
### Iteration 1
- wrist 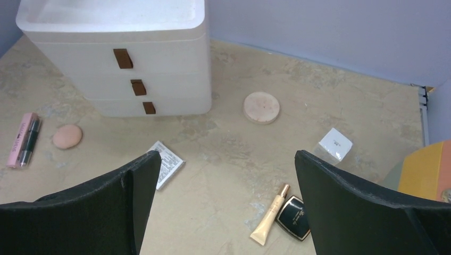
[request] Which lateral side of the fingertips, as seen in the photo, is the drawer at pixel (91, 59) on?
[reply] Left
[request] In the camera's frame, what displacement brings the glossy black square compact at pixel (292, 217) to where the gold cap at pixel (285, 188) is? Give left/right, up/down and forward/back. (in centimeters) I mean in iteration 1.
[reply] Left 0.4 centimetres / up 4.8 centimetres / forward 3.4 centimetres

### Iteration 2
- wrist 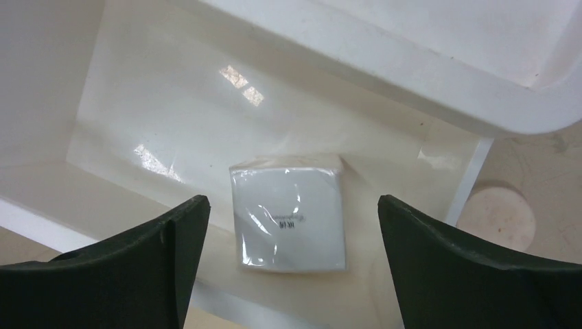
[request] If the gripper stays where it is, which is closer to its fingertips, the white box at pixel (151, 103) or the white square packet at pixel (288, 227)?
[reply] The white square packet
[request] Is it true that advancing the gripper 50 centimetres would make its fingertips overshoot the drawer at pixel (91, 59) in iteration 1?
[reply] Yes
